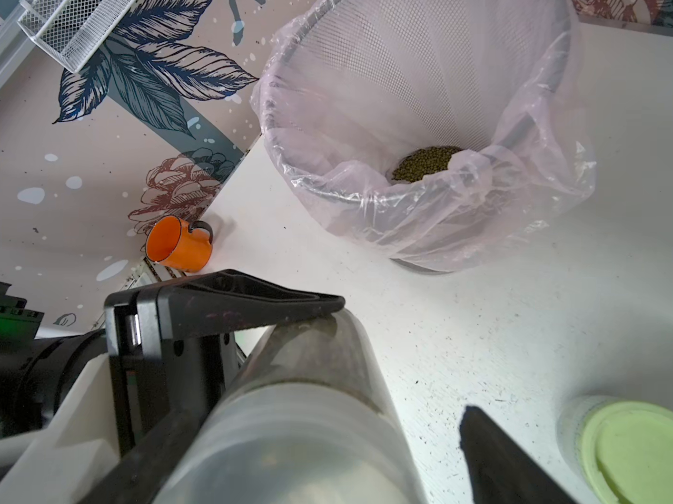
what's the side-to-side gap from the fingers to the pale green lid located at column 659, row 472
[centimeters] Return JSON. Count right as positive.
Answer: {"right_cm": 22.7}
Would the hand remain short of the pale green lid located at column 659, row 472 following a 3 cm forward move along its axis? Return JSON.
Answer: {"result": true}
